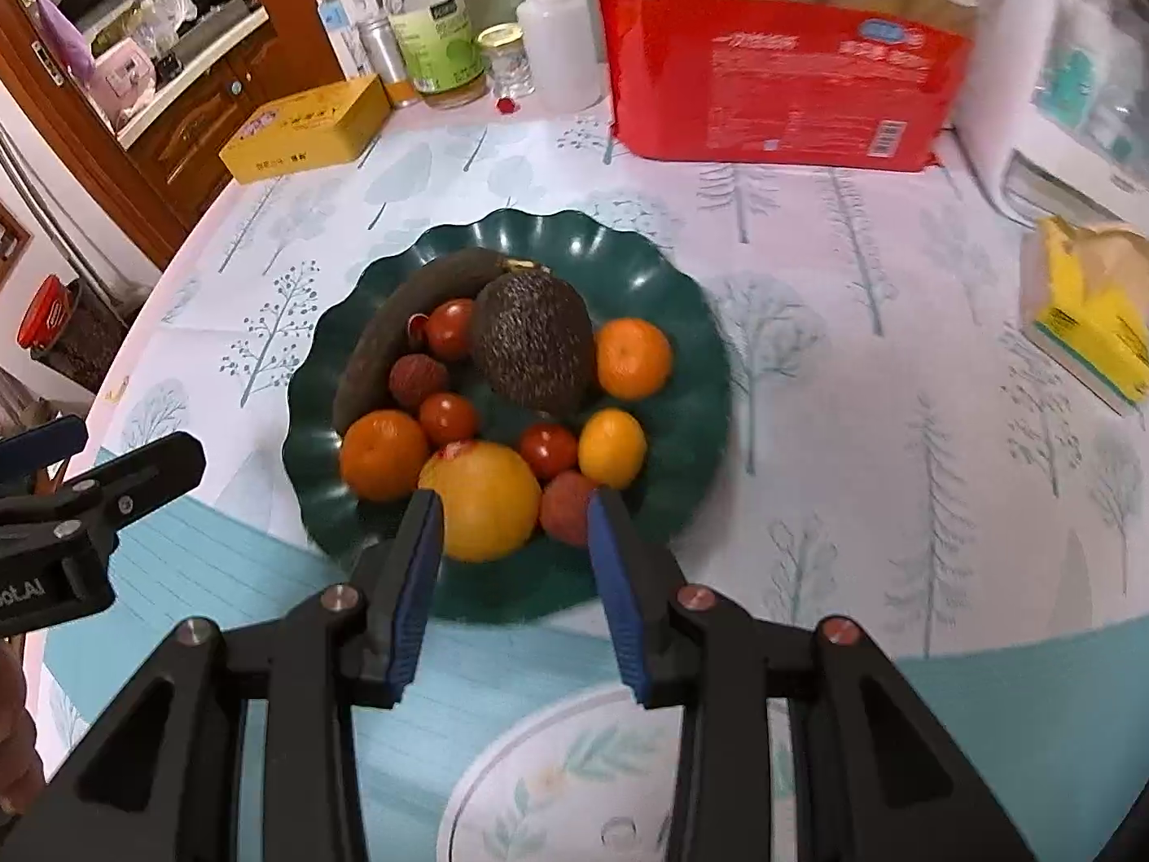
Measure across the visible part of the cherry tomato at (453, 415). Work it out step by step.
Physical span ≈ 2.8 cm
Edges: (421, 424), (476, 409)
Span in the image = sqrt((476 - 421)^2 + (424 - 409)^2) = 57 px
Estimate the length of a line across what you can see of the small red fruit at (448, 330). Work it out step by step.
Physical span ≈ 3.3 cm
Edges: (445, 360), (452, 299)
Span in the image = sqrt((452 - 445)^2 + (360 - 299)^2) = 61 px
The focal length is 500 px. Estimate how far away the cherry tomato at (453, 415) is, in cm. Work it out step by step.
Depth = focal length * physical span / span in the image = 500 * 2.8 / 57 = 24.6 cm
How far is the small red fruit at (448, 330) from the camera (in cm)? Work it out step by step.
Depth = focal length * physical span / span in the image = 500 * 3.3 / 61 = 27.0 cm
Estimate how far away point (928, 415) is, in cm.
20.7
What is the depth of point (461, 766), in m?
0.179
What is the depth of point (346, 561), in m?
0.220
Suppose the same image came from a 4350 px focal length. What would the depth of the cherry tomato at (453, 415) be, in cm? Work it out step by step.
Depth = focal length * physical span / span in the image = 4350 * 2.8 / 57 = 213.7 cm
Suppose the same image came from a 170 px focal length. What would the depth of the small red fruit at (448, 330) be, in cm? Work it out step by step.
Depth = focal length * physical span / span in the image = 170 * 3.3 / 61 = 9.2 cm
